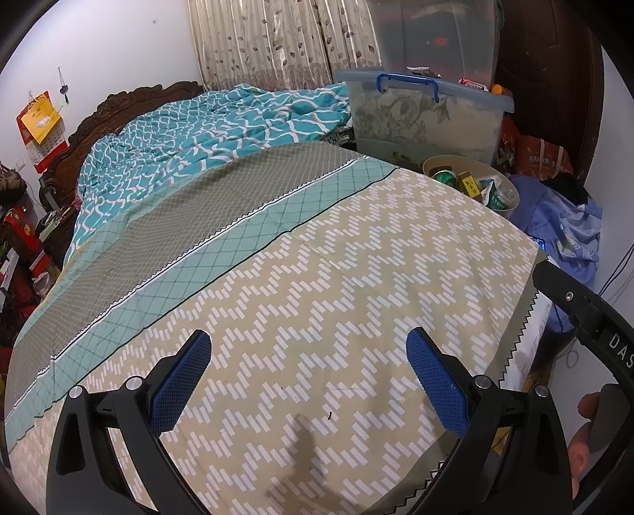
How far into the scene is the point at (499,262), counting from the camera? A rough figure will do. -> 23 centimetres
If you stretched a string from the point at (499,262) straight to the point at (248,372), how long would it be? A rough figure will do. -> 30 centimetres
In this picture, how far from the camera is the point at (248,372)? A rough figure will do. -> 19 centimetres
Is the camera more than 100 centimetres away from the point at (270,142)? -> no
